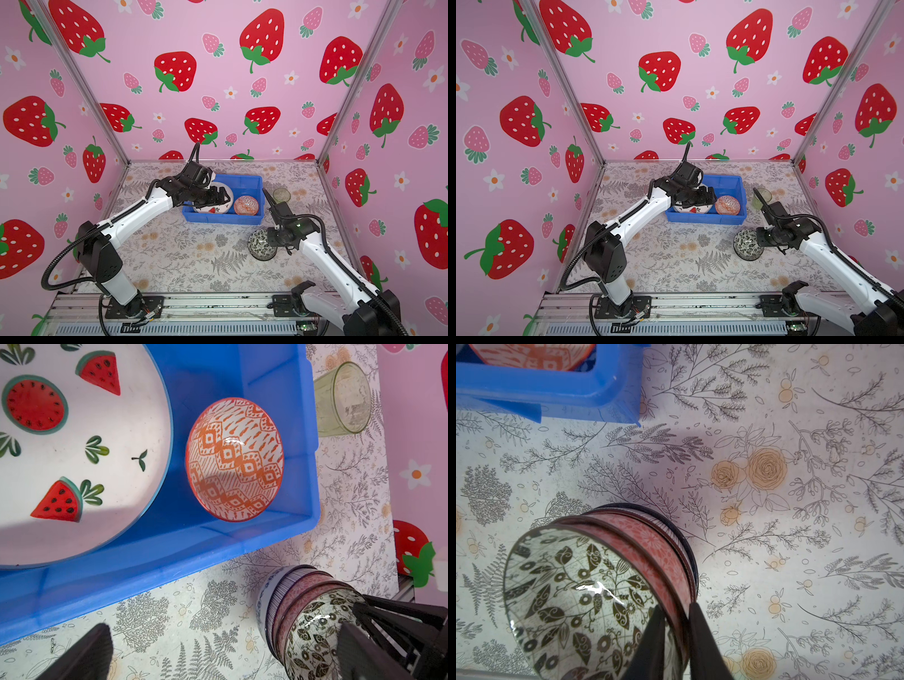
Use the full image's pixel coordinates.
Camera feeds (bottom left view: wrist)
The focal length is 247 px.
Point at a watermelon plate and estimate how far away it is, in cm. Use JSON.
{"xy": [16, 417], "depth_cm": 18.4}
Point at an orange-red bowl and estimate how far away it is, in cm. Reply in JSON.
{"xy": [235, 459], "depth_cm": 30.3}
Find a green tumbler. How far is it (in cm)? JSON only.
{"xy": [342, 397], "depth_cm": 30.1}
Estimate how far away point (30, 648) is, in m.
0.220
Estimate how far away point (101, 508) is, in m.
0.214
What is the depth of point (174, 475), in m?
0.280
